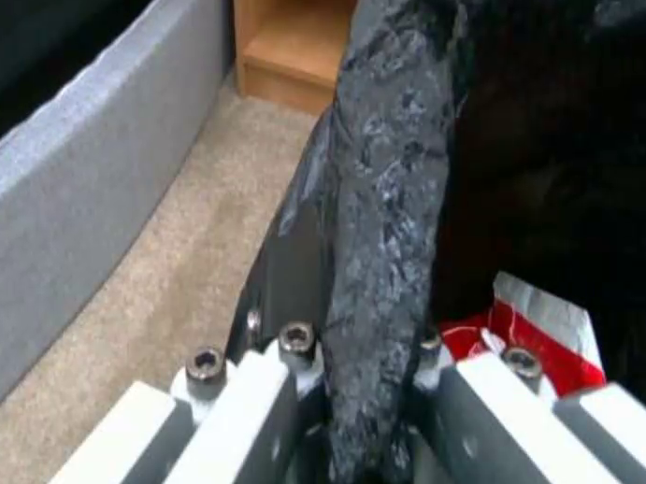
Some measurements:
Q1. Which is the more distant of the spot at (500, 250) and the spot at (296, 100)?
A1. The spot at (296, 100).

